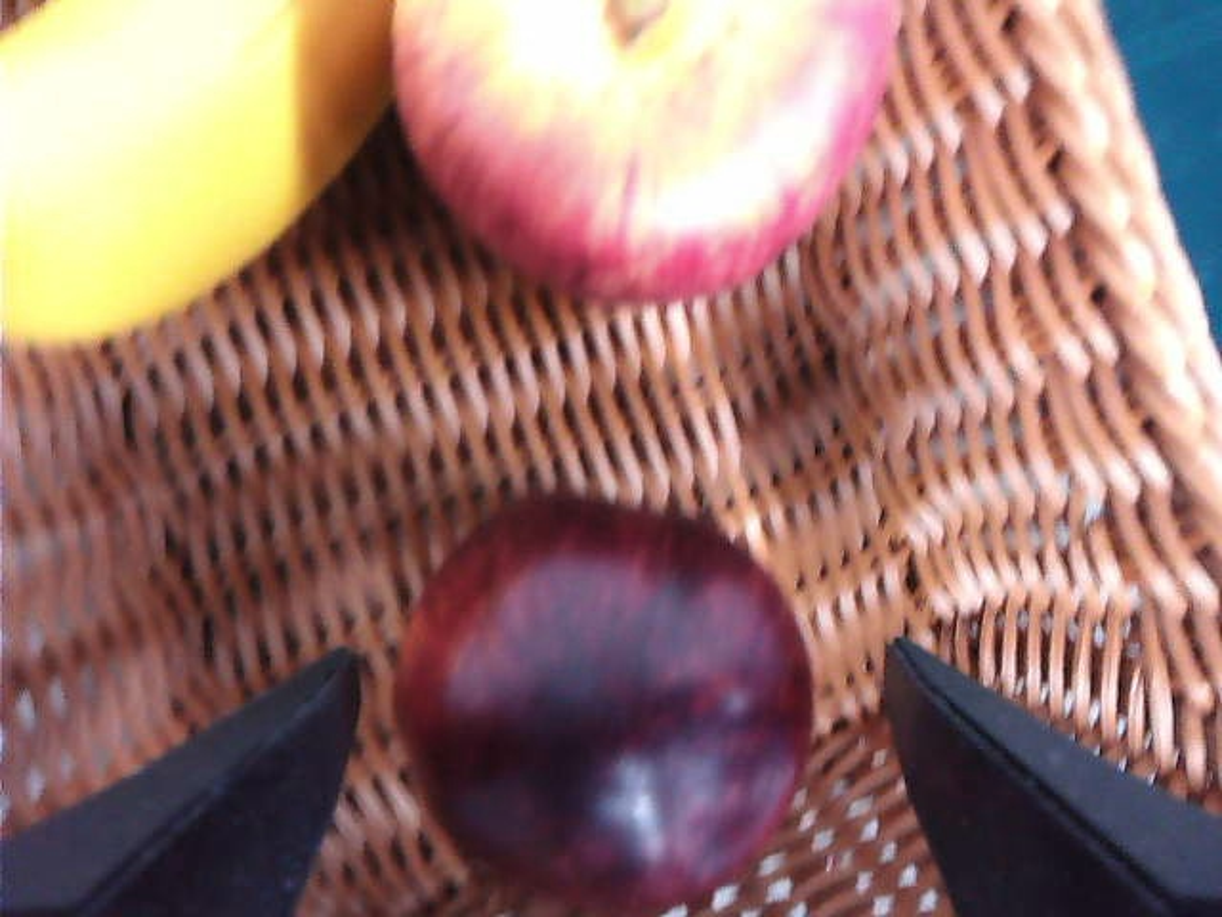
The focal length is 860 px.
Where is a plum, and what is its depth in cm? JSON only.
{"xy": [608, 703], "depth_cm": 10.5}
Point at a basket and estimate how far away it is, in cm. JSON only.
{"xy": [993, 440], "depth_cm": 14.9}
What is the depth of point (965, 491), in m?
0.157
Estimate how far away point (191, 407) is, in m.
0.160
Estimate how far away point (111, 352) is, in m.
0.156
